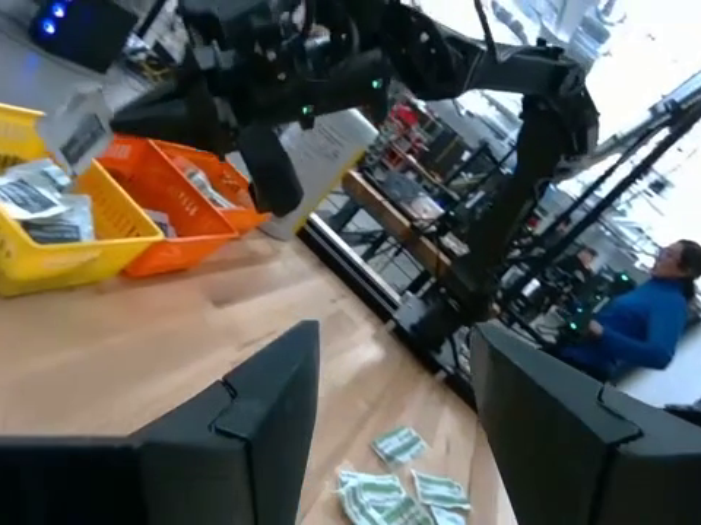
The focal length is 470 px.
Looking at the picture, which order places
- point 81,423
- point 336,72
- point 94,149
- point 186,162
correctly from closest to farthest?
point 81,423 → point 94,149 → point 336,72 → point 186,162

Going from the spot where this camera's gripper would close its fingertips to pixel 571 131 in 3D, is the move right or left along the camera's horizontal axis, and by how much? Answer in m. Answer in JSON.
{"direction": "right", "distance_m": 0.241}

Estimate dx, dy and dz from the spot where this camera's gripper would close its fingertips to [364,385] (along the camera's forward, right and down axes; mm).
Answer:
(435, 6, 122)

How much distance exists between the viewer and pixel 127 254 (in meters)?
0.351

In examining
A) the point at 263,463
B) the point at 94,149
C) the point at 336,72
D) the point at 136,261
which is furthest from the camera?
the point at 136,261

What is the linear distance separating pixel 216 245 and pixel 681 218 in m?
4.824

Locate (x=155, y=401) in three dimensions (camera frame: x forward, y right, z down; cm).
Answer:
(31.7, -13.1, 9.4)

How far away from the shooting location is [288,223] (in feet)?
2.303

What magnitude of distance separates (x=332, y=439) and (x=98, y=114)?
0.319 meters

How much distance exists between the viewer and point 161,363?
1.145 ft

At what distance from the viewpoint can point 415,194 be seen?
7.619 feet

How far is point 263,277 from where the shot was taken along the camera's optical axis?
58.1cm

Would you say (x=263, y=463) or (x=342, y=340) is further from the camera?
(x=342, y=340)

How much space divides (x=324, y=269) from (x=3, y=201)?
19.53 inches

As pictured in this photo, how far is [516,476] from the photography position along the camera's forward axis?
0.080 meters

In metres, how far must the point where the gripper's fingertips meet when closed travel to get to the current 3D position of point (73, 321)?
0.292

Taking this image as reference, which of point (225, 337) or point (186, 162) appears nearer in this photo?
point (225, 337)

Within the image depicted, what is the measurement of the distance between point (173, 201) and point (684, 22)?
4463mm

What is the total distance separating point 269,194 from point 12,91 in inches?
106.15

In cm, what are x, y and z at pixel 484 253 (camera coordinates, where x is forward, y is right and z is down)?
(68.5, 19.3, -1.4)

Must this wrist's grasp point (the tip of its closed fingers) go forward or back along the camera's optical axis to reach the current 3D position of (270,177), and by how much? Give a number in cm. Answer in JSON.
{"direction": "forward", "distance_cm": 20.1}

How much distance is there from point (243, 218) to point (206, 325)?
176 mm

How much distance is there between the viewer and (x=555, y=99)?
0.514m

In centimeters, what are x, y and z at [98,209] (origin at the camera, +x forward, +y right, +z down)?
(37.7, -20.2, -4.3)

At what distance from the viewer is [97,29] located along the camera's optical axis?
315.3 centimetres

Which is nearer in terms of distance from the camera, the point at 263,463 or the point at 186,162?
the point at 263,463

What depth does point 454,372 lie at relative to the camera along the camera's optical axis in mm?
726
